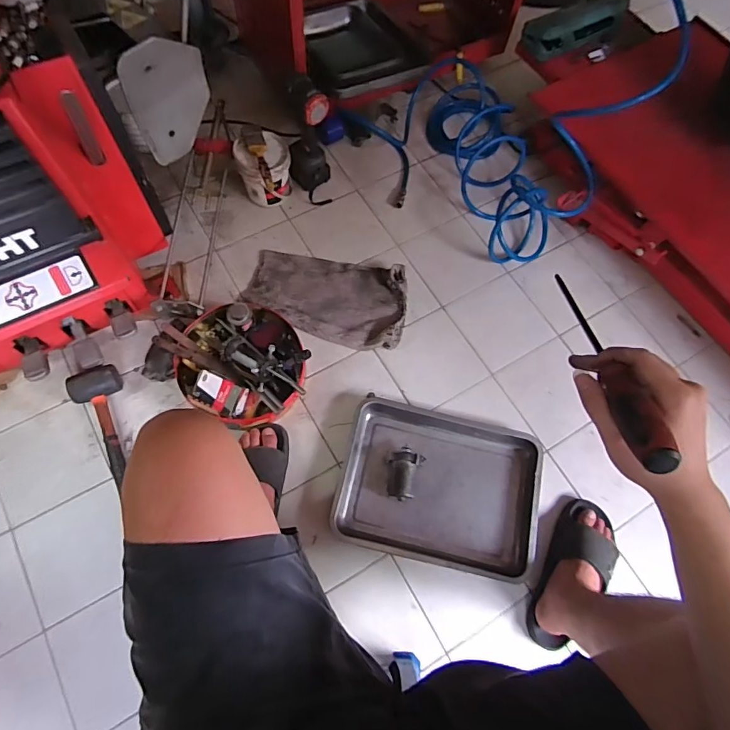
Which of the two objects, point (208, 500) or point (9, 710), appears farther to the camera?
point (9, 710)

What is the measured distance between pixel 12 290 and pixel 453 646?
3.230ft

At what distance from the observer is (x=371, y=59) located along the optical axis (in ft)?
4.283

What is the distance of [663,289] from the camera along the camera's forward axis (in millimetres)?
1093

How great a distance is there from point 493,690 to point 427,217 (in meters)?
0.988

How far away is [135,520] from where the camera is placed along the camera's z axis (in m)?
0.419

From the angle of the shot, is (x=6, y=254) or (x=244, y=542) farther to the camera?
(x=6, y=254)

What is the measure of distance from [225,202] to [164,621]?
984 millimetres

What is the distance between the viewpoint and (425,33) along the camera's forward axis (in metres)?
1.346

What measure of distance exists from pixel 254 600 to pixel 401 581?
505mm

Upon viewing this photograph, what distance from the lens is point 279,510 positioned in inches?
34.87

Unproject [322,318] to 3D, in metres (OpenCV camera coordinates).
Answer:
(-0.096, -0.103, 1.035)

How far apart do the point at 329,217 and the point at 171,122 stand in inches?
15.77

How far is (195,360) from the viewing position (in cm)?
92.6

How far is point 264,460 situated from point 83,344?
45.7cm

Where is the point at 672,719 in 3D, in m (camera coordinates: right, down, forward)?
(0.267, 0.308, 0.396)

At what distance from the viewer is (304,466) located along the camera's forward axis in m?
0.923

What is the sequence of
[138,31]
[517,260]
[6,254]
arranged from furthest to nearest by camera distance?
[517,260]
[138,31]
[6,254]

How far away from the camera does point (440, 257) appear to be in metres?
1.120

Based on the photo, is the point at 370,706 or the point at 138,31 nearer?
the point at 370,706

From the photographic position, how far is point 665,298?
1.098 m

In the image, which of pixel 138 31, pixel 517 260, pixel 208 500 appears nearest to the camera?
pixel 208 500

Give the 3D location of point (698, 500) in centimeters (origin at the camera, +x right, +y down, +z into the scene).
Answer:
(26.7, 10.9, 37.0)
